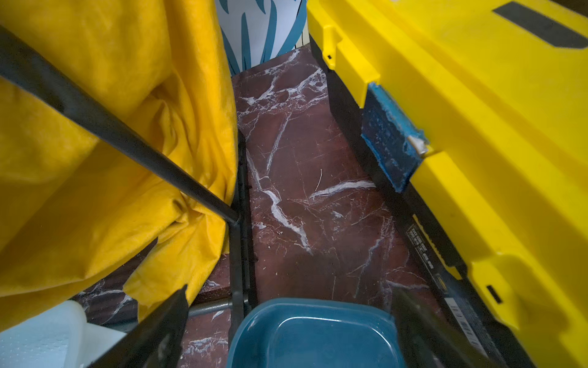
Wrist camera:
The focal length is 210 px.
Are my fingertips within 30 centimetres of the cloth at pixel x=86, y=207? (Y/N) Y.
